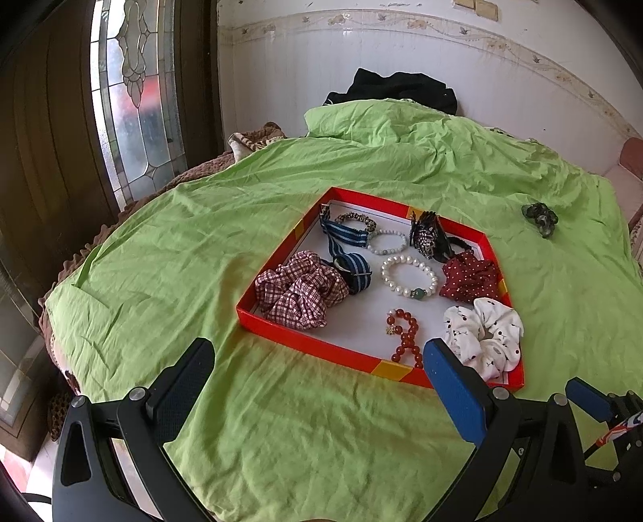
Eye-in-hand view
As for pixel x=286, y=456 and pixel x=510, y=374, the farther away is pixel x=510, y=374.
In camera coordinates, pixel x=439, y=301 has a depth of 24.5 centimeters.
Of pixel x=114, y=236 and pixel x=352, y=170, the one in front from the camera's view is pixel x=114, y=236.
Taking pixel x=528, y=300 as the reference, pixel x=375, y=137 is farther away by 32.1 centimeters.
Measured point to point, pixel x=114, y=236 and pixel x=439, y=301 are 47.9 centimeters apart.
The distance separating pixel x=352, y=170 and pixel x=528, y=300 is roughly 40.6 centimeters.
